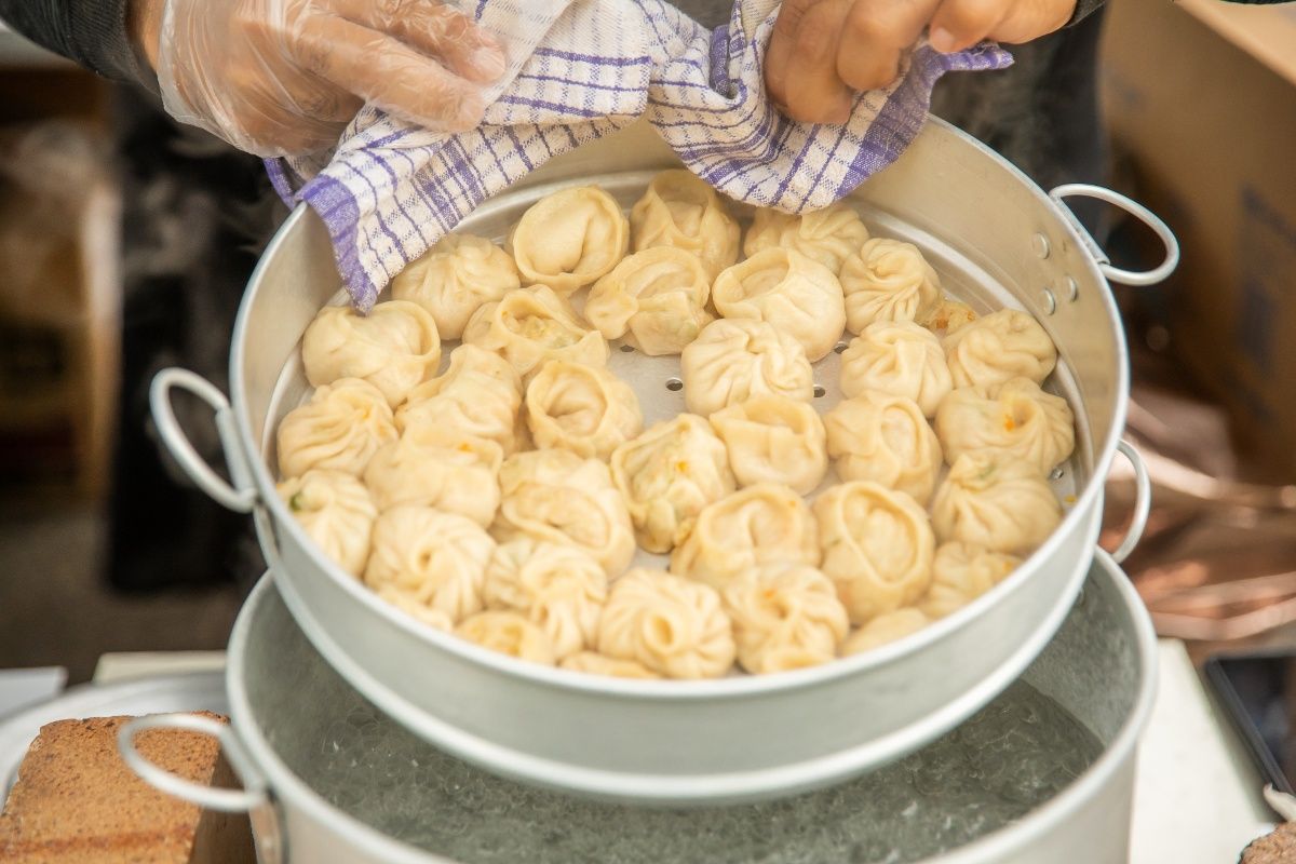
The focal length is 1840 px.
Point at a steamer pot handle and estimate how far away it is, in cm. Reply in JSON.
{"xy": [186, 448], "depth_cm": 65.1}
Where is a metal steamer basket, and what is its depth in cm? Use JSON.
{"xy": [737, 710], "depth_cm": 60.1}
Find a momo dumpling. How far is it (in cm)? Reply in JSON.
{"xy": [746, 535], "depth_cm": 71.8}
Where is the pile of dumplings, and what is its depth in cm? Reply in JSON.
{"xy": [699, 482], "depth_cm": 73.2}
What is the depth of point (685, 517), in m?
0.729
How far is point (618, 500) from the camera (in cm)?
72.7
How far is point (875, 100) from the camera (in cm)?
80.5
